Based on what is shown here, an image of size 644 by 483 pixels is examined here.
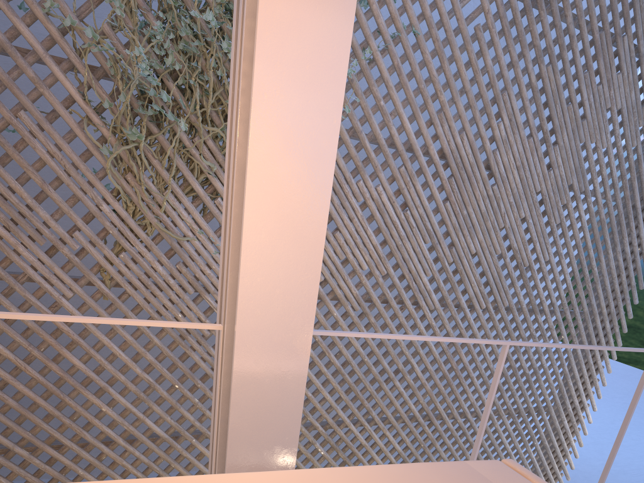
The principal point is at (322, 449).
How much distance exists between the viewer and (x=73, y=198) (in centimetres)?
208

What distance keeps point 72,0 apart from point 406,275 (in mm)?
2367

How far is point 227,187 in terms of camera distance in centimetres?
95

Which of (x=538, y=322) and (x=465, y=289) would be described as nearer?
(x=465, y=289)

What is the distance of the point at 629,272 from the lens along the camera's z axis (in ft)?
12.6

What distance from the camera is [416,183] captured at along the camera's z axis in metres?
2.70

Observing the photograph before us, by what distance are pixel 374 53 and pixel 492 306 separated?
63.8 inches

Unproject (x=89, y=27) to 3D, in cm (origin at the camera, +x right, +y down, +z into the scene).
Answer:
(-80, -146, 178)

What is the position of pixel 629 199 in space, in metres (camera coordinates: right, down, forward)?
(2.07, -1.69, 3.49)

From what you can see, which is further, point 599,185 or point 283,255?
point 599,185

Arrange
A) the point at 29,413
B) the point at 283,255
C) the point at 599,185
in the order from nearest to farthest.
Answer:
1. the point at 283,255
2. the point at 29,413
3. the point at 599,185

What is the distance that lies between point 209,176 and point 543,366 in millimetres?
2724

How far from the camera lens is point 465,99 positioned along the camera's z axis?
12.7ft

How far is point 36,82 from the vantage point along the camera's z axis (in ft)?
6.02

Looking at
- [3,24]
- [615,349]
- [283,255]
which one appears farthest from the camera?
[3,24]

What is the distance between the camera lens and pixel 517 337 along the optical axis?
12.0ft

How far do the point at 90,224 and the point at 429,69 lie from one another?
2202 mm

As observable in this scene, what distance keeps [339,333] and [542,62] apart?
2.68m

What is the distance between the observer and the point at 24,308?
7.09 ft

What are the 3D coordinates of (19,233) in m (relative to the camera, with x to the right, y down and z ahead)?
(-1.17, -0.83, 1.99)

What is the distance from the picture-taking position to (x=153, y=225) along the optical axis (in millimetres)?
2209

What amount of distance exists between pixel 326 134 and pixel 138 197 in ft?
5.16
